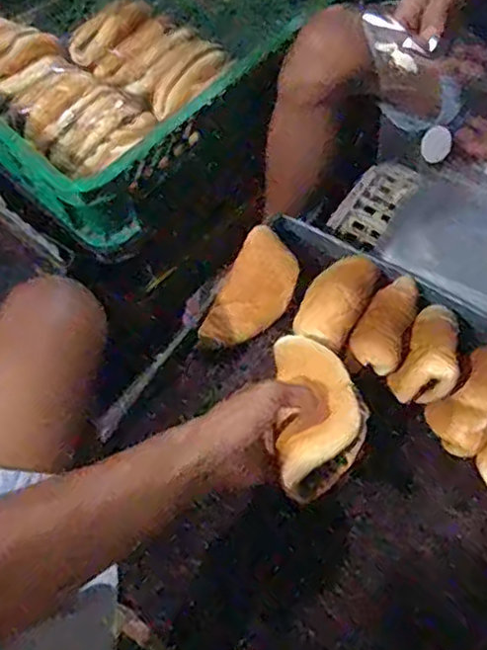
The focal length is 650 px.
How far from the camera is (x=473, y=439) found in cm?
65.1

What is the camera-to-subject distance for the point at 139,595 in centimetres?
62.1

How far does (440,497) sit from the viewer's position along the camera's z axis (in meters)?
0.651

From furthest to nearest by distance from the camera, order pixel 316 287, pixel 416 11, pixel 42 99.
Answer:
pixel 42 99 → pixel 316 287 → pixel 416 11

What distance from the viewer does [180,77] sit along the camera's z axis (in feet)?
2.722

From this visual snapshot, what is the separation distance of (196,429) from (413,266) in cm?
36.5

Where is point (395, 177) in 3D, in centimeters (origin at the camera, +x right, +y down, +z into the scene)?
(21.4, -20.9, 89.7)

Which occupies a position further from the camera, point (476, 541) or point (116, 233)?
point (116, 233)

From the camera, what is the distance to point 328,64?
79.1 centimetres

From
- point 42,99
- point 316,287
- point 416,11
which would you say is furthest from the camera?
point 42,99

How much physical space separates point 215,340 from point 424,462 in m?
0.255

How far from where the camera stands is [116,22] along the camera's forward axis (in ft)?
2.933

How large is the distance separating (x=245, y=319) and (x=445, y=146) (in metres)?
0.289

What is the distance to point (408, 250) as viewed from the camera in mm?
777

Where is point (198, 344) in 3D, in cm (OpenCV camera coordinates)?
(-5.1, 1.9, 75.0)

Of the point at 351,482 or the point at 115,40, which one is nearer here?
the point at 351,482

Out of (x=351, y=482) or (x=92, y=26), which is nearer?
(x=351, y=482)

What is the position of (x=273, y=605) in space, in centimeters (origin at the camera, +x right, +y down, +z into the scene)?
(2.7, 24.8, 63.0)

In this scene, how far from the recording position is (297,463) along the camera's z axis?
1.872 feet

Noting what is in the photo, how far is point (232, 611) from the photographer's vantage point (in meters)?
0.628

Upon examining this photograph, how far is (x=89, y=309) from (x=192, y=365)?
0.173 metres

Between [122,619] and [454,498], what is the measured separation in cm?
32.2

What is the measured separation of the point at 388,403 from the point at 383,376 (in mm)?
26
